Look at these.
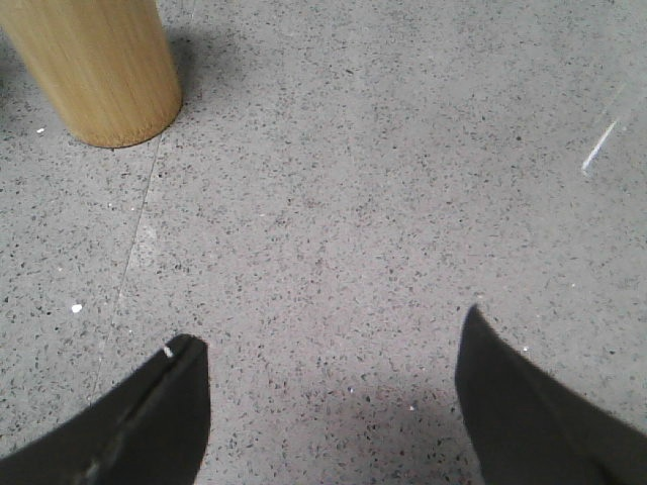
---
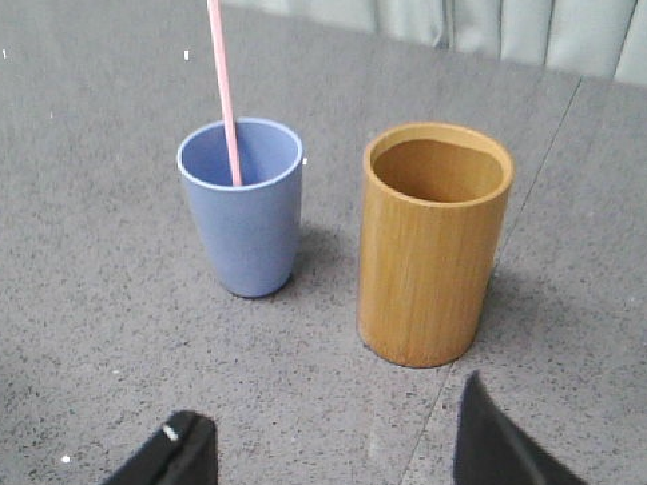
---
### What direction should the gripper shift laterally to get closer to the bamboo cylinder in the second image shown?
right

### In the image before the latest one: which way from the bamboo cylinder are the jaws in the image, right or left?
right

